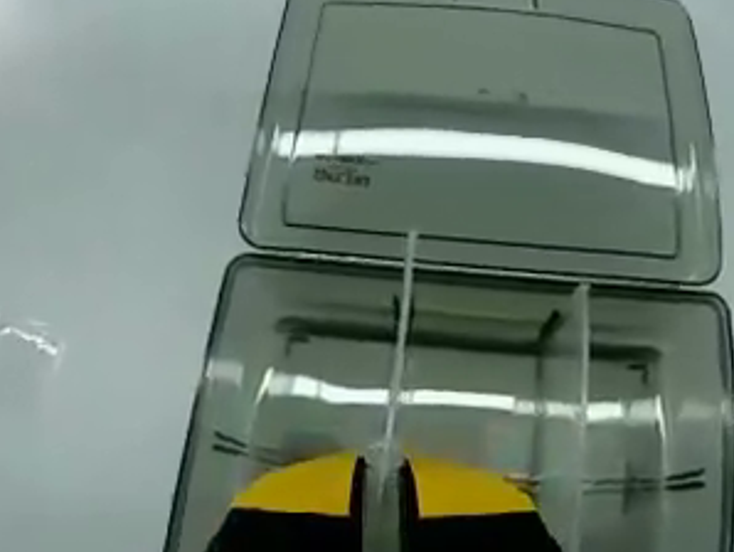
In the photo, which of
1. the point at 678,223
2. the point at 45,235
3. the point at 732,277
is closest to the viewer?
the point at 678,223

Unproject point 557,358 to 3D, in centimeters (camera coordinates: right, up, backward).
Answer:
(6.5, -2.9, -16.7)

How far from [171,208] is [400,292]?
124mm

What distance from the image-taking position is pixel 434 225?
0.171 m

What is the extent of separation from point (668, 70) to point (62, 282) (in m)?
0.280

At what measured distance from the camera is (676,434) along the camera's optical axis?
157 mm

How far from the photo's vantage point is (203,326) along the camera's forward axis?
203 mm

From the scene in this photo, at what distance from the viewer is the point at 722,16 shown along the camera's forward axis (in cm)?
26.3

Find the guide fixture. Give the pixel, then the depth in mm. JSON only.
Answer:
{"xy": [277, 415], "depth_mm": 184}

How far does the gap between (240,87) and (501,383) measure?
0.644ft

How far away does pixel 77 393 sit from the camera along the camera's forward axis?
19.4 centimetres

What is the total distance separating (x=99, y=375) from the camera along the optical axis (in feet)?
0.646

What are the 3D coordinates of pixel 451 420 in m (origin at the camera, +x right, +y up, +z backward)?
(0.030, -0.052, -0.180)

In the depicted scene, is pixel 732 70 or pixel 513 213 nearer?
pixel 513 213

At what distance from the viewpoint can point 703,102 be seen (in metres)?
0.162

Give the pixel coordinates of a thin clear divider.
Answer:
[405, 328]

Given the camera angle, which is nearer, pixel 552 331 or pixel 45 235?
pixel 552 331

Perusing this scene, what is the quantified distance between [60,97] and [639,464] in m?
0.362

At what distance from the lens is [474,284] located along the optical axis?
15.8 centimetres
